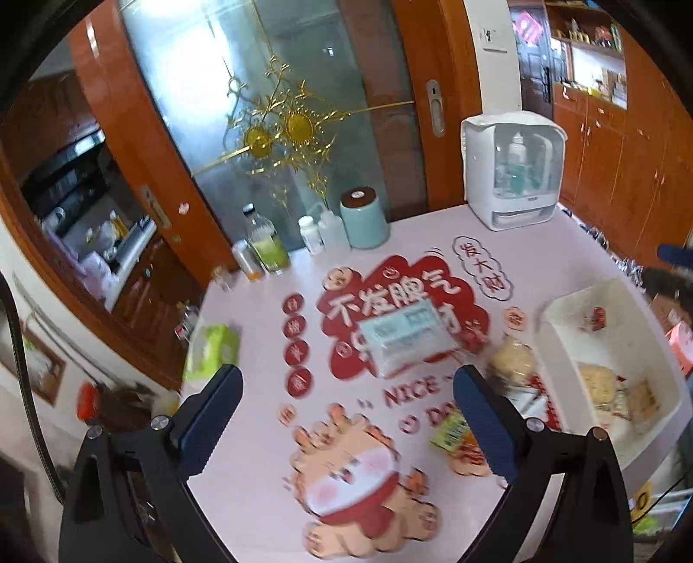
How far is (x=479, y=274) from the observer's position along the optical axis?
0.535 m

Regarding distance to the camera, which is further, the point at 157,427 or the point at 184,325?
the point at 184,325

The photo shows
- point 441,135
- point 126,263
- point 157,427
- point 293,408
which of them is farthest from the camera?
point 126,263

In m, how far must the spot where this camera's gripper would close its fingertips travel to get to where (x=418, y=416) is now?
0.322

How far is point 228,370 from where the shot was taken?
0.329 feet

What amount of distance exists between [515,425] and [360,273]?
0.569 metres

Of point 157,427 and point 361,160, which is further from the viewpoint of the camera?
point 361,160

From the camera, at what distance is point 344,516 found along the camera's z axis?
29.8cm

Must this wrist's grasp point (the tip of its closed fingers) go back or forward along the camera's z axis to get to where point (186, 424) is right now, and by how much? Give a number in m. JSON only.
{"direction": "back", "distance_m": 0.063}

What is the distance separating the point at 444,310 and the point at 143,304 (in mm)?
1500

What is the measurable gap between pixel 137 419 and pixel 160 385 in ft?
0.832

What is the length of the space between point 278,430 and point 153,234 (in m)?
1.625

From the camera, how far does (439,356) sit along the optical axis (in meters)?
0.441

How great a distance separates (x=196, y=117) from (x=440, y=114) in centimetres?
60.3

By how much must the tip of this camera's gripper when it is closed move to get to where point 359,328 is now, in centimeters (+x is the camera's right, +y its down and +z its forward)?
(2.9, 3.5, 39.4)

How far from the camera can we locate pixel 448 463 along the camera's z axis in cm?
31.8

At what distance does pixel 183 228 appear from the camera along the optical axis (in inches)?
25.49

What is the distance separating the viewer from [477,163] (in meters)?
0.518

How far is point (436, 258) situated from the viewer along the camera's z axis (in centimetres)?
59.9

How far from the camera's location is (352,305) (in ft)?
1.868

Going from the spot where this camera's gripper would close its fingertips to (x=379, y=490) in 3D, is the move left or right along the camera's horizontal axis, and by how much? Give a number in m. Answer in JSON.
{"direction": "right", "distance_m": 0.053}

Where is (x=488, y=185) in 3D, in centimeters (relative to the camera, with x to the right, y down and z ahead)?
(33.2, -25.0, 51.5)

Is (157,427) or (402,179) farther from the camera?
(402,179)

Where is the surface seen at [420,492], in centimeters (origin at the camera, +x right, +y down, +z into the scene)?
(11.2, 29.1, 29.9)

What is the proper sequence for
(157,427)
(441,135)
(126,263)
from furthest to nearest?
(126,263), (441,135), (157,427)

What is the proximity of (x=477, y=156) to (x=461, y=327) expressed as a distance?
39.5cm

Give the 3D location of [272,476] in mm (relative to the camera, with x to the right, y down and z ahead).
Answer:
(-121, 308, 362)
